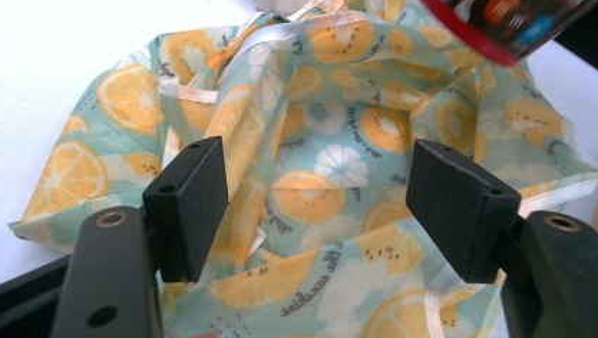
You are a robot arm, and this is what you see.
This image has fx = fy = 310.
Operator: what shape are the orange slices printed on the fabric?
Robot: they're mostly round, with some cut into half circles.
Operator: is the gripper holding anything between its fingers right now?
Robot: no, the fingers are open and nothing is gripped between them.
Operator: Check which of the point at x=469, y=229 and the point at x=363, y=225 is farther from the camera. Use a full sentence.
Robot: Between the point at x=469, y=229 and the point at x=363, y=225, the object deeper in the scene is the point at x=363, y=225.
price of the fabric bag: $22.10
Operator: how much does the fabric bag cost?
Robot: the fabric bag costs $22.10.
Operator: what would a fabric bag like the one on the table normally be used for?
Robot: carrying or storing things
